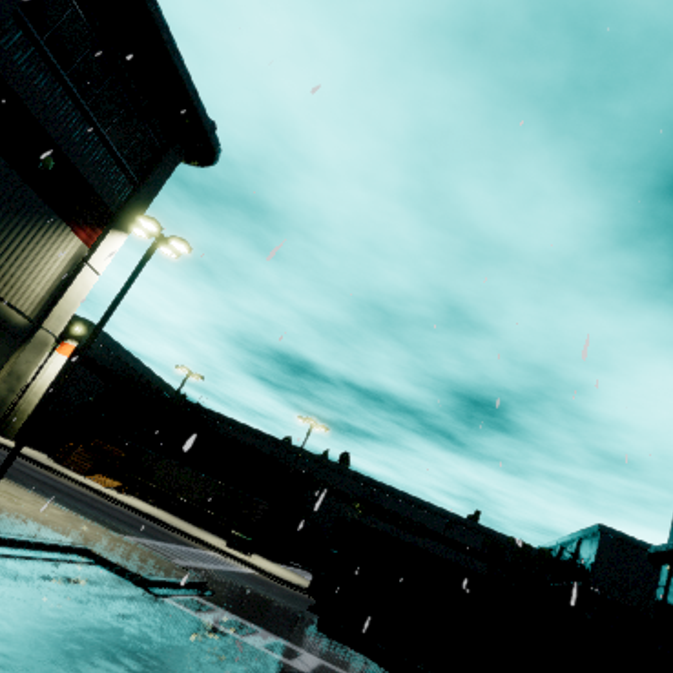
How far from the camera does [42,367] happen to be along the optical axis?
48.3 metres

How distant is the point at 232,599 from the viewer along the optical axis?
2116 cm

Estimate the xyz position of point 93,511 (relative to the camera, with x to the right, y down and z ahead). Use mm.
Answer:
(-11130, 8061, 28691)

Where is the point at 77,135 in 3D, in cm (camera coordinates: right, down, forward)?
(-774, -613, 1823)

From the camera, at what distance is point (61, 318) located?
2017cm

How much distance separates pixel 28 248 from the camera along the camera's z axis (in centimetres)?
1819

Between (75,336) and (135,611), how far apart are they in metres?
41.7

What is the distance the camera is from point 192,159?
23.4m

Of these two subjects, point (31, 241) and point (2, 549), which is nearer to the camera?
point (2, 549)

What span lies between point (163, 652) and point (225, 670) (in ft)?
4.50

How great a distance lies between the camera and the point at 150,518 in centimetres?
3766

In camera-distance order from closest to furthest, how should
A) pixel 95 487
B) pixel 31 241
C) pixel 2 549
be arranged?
pixel 2 549
pixel 31 241
pixel 95 487

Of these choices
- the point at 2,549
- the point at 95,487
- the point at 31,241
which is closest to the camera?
the point at 2,549

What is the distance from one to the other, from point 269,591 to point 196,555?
416 cm

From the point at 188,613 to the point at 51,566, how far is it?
3.57 metres

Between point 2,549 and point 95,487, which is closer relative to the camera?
point 2,549

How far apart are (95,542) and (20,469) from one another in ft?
57.1

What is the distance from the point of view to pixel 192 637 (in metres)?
13.3

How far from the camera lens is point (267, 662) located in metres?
14.0

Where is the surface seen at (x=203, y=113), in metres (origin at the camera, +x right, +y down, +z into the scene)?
(-4.65, -7.99, 21.03)

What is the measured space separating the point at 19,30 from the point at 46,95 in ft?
5.88

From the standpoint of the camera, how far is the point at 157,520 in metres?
37.5
